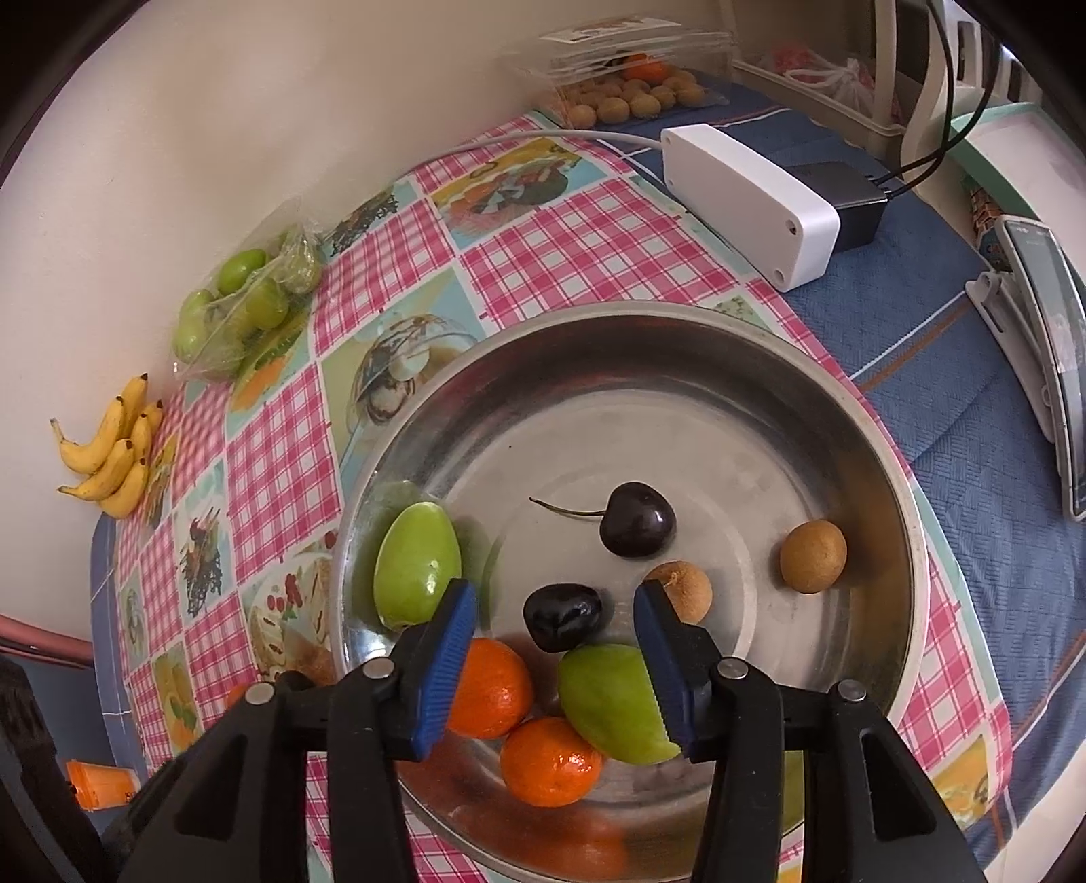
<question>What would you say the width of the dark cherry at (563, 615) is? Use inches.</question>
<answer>1.1in</answer>
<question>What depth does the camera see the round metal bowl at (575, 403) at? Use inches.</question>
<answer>7.3in</answer>
